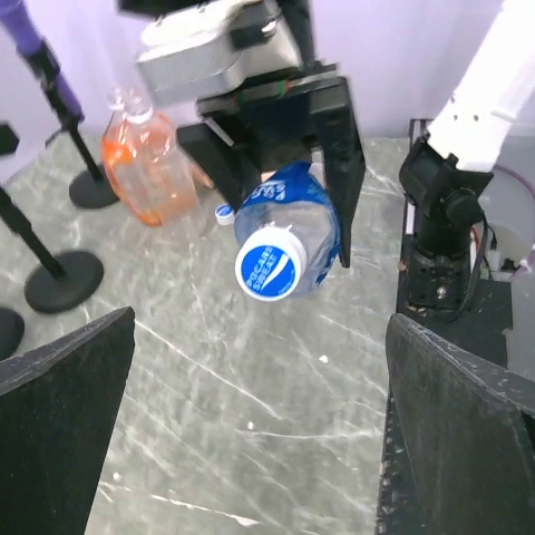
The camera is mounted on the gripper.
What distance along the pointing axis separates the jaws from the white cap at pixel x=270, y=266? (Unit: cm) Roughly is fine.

About 4 centimetres along the axis.

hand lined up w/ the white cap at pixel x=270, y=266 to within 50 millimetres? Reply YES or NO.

YES

